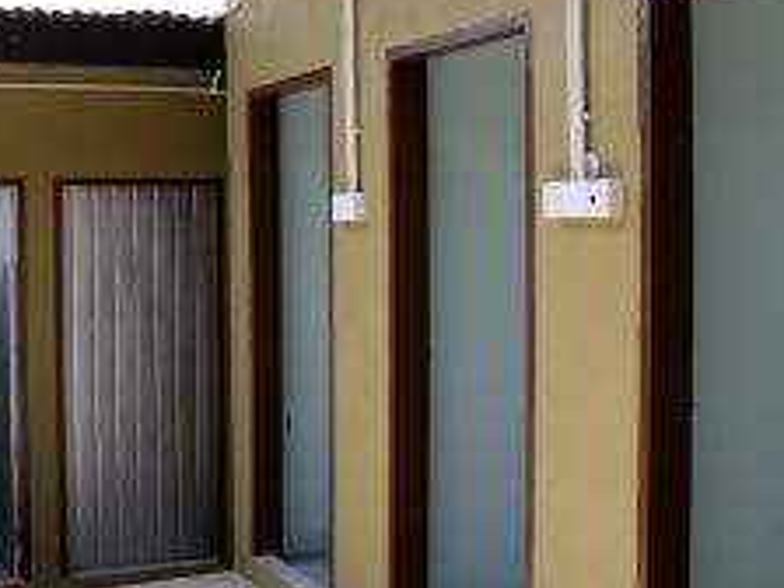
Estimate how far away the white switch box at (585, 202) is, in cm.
319.5
